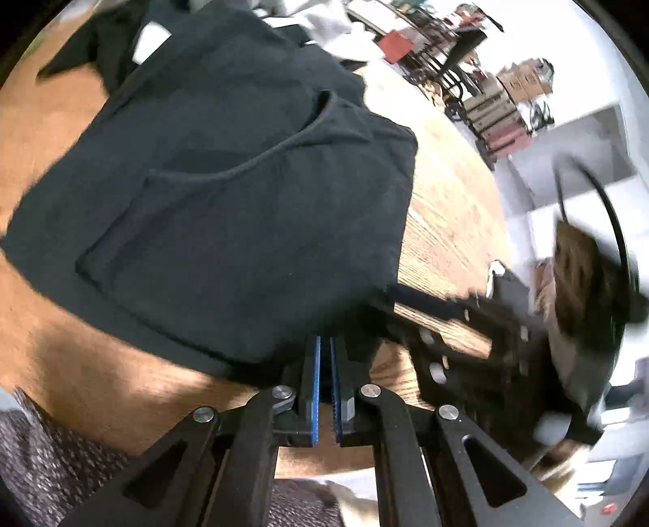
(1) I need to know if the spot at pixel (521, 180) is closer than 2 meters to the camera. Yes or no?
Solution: No.
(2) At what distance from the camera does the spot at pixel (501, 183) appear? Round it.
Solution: I'd estimate 2.1 meters.
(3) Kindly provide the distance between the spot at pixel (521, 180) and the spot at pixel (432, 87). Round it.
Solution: Roughly 2.7 meters.
